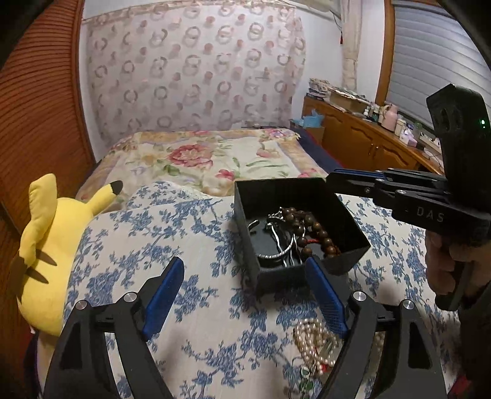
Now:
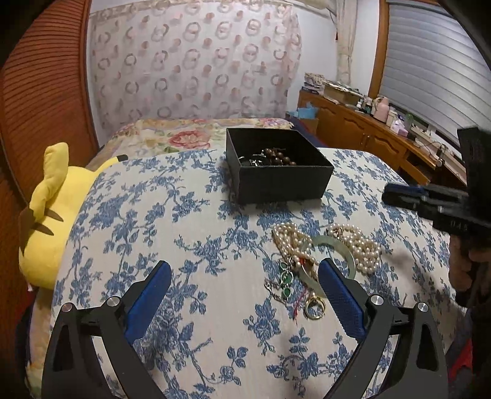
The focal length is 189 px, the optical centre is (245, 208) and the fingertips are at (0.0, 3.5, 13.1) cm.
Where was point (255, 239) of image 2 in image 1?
[275, 343]
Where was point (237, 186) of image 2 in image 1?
[254, 280]
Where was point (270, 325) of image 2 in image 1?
out of view
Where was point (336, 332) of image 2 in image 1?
out of view
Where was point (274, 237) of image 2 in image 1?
[296, 338]
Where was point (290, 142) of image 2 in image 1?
[312, 192]
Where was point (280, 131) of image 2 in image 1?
[300, 181]
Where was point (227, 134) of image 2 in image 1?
[236, 188]
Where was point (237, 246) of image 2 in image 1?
[255, 354]
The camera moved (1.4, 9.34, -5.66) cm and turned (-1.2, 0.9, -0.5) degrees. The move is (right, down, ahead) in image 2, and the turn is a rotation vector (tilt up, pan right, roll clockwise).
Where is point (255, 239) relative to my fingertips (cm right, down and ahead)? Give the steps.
In image 1: (275, 343)
Lens distortion: too large to triangulate
Estimated depth: about 20.7 cm
Right of the camera = (x - centre x) * depth / focal length = (255 - 245) * 20.7 / 189 = 1.1 cm
Down from the camera = (y - centre y) * depth / focal length = (239 - 208) * 20.7 / 189 = 3.4 cm
From the fingertips = (right, down, depth) - fingertips = (1.1, 3.4, 20.7) - (0.0, 3.5, 13.1) = (1.1, -0.1, 7.6) cm
Between the fingers? no
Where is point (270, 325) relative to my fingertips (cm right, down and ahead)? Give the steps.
In image 1: out of view, so can't triangulate
Estimated depth: about 13.9 cm
Right of the camera: about 2.2 cm
Down from the camera: about 10.0 cm
From the fingertips = (right, down, depth) - fingertips = (2.2, 10.0, 13.9) - (0.0, 3.5, 13.1) = (2.2, 6.5, 0.8) cm
Between the fingers? no
